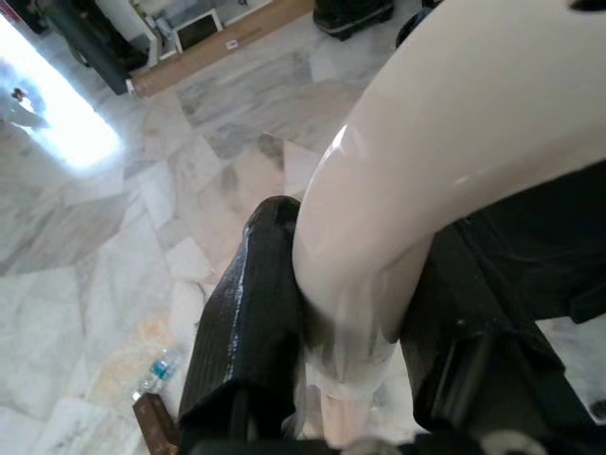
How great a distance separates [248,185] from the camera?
1.222 meters

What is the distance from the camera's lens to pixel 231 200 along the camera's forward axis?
1.210 metres

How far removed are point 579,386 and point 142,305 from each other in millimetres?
1034

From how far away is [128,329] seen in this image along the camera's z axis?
1.062 metres

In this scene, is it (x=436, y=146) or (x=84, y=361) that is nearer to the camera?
(x=436, y=146)

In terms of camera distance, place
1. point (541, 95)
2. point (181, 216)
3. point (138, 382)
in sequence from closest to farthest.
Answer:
point (541, 95) → point (138, 382) → point (181, 216)

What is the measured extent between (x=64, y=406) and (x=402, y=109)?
122.5cm

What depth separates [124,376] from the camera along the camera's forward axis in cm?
97.9

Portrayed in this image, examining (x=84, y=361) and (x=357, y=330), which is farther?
(x=84, y=361)

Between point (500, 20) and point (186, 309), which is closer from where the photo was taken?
point (500, 20)

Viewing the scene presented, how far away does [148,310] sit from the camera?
1076 mm

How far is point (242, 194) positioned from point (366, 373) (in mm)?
1136

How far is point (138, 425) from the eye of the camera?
2.926 ft

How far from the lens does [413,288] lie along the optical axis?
79 mm

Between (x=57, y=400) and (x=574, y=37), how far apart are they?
4.215ft

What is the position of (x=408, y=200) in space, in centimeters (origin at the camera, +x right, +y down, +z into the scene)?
(2.5, -0.5, 9.2)

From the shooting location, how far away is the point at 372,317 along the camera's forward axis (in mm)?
75

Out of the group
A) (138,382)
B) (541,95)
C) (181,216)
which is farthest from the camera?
(181,216)

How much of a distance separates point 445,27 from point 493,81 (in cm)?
1.7

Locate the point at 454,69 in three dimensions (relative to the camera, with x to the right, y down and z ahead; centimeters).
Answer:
(3.2, -3.2, 8.0)

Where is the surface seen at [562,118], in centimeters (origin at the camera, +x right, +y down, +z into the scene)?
(4.9, -1.9, 7.2)

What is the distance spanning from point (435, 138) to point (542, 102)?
2.1 cm

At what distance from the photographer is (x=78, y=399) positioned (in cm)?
99.2
